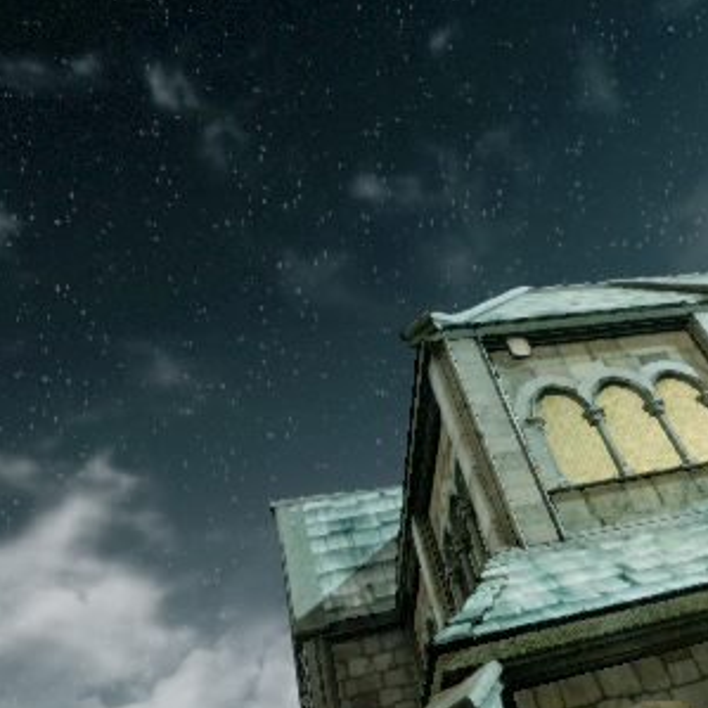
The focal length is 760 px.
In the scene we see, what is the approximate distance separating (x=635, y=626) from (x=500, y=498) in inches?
114

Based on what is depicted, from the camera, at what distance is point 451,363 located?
11.2 metres

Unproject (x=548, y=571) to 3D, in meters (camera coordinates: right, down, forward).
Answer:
(2.17, 2.41, 8.05)

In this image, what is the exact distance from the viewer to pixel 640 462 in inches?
1014

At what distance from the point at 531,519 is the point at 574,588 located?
1658 mm

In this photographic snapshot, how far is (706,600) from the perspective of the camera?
6.94 meters

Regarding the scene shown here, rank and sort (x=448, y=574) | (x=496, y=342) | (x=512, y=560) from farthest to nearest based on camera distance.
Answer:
(x=448, y=574) > (x=496, y=342) > (x=512, y=560)

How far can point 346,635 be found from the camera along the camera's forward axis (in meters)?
17.5

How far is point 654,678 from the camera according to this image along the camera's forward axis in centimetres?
671

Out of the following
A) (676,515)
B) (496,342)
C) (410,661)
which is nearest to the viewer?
(676,515)

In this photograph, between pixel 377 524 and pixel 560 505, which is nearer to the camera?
pixel 560 505

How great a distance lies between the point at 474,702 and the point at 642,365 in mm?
7026

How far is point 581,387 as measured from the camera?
1102 cm

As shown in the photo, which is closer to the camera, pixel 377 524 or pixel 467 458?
pixel 467 458

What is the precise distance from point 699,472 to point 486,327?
3872 mm

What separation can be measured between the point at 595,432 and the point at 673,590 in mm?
3583

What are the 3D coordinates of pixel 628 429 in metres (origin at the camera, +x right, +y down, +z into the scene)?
(9.32, 2.60, 24.20)

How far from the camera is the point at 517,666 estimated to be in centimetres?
665

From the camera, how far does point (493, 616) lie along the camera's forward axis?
23.4 feet

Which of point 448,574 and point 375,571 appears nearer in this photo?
point 448,574

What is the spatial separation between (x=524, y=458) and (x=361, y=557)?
11.1m

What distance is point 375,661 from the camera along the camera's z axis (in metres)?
17.2

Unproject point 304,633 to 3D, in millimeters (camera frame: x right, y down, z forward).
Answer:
(-949, 6277, 17338)
